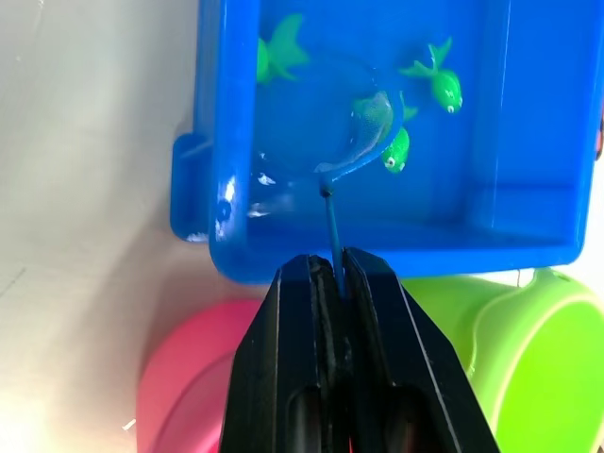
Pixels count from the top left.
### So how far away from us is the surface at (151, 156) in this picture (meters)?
0.164 m

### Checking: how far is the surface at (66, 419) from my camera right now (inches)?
6.4 in

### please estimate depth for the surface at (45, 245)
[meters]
0.151 m

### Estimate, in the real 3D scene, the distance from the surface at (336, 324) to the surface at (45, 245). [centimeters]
14.0 cm

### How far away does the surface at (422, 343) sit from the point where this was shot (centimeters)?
6.1 cm

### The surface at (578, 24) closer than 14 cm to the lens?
No

